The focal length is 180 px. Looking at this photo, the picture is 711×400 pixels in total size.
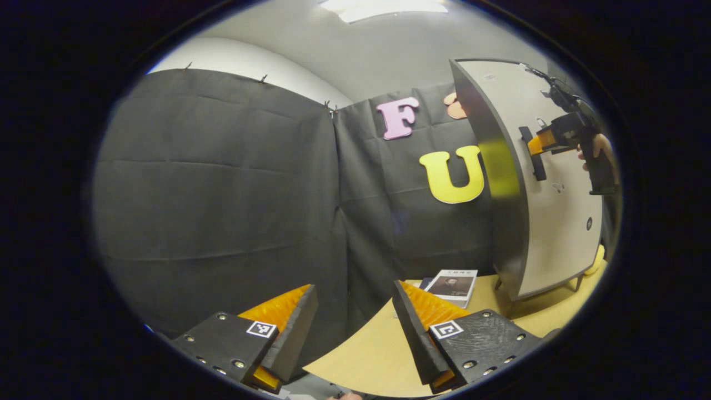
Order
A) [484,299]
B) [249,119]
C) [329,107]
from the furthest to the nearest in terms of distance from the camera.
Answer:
1. [329,107]
2. [249,119]
3. [484,299]

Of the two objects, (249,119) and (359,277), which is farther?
(359,277)

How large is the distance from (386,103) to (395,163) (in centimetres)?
56.8

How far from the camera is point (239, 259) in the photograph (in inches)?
23.10

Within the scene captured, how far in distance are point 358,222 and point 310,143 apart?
670 mm

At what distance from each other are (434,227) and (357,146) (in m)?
0.791

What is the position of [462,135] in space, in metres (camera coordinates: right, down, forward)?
(0.669, -0.463, 0.870)

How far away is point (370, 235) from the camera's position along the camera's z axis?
3.624 feet

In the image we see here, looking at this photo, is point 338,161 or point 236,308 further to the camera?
point 338,161

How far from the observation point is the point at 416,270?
0.951 m

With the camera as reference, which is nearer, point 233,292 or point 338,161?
point 233,292

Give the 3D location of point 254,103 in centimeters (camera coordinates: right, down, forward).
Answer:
(-58.2, -65.0, 76.4)

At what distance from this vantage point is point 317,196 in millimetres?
1034

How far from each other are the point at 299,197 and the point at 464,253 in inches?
38.58

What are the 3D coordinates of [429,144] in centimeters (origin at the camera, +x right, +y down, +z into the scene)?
(46.6, -40.6, 97.9)

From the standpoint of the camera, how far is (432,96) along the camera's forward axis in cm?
97.9

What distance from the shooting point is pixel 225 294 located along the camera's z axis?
0.479 meters

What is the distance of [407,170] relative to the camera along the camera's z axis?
1023 mm

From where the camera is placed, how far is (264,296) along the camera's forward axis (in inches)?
24.22

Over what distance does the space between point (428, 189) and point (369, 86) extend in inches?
99.10

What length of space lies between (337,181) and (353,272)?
722mm

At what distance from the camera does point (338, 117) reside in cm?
129.9

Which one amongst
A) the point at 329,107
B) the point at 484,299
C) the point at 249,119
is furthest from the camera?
the point at 329,107
